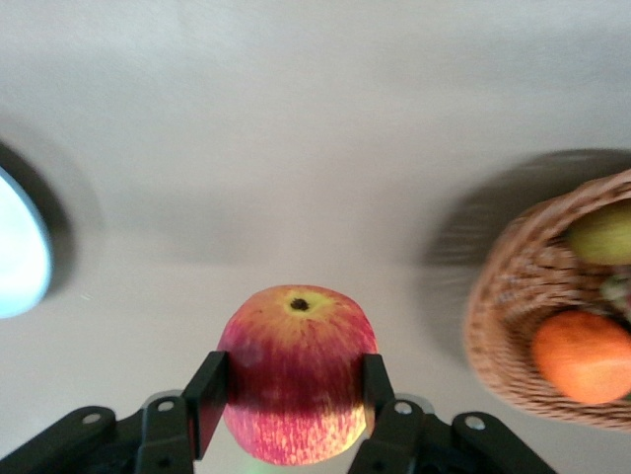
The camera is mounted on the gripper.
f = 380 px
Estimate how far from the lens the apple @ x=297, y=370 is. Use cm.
13.5 cm
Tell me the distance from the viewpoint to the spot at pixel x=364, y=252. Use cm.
35.4 cm
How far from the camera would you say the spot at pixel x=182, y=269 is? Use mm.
379 mm
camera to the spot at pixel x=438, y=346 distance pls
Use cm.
39.7 cm
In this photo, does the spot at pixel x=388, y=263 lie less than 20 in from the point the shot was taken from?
yes
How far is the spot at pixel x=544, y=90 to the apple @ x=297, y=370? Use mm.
275 mm
